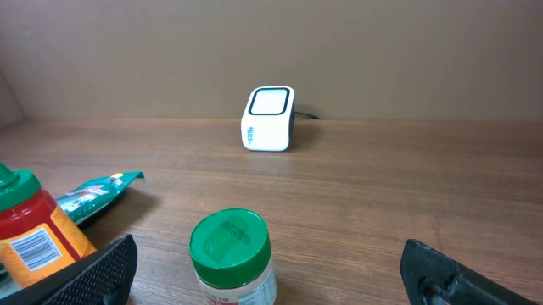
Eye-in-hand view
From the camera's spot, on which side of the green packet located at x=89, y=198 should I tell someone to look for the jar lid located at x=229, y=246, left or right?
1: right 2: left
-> 1
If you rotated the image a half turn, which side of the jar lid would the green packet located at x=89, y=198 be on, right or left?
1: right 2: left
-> 1
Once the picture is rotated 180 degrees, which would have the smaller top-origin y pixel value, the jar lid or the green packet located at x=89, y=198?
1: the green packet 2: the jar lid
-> 2
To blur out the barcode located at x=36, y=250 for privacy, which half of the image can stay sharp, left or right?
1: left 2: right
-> 2
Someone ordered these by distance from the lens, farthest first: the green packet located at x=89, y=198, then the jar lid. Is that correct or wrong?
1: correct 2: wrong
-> 1
